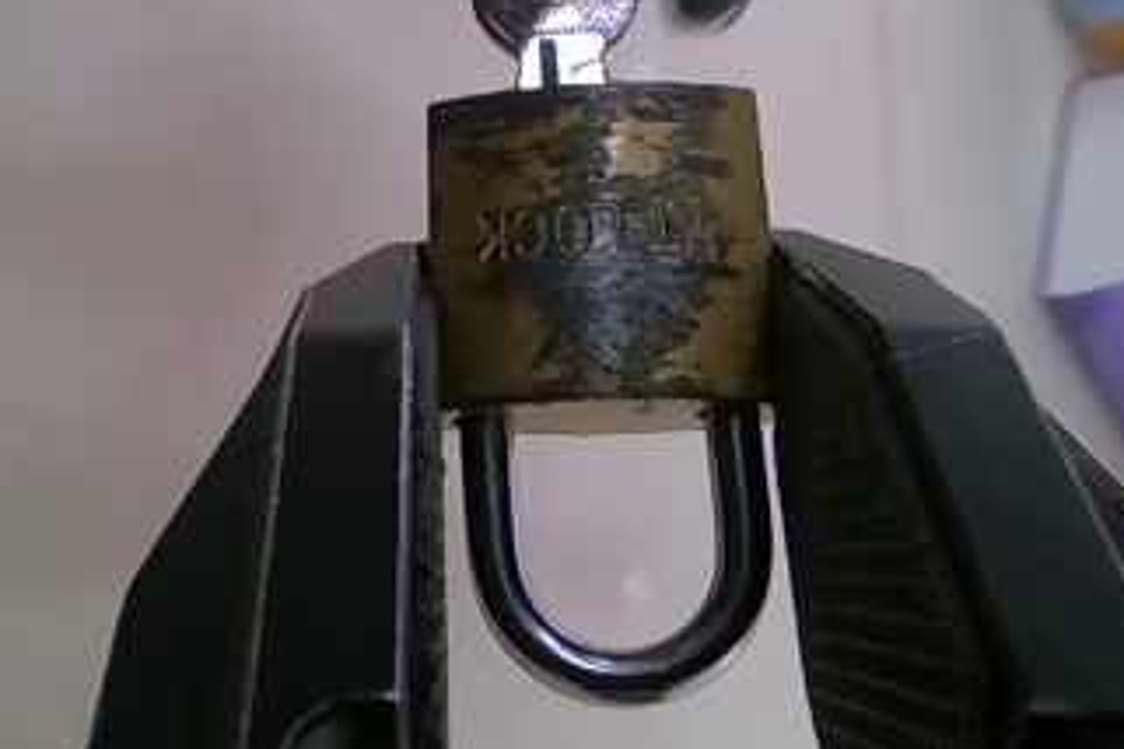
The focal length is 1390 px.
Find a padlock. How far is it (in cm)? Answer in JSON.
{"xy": [597, 208], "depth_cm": 9.1}
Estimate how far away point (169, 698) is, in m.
0.061
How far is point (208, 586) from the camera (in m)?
0.065
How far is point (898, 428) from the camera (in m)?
0.069
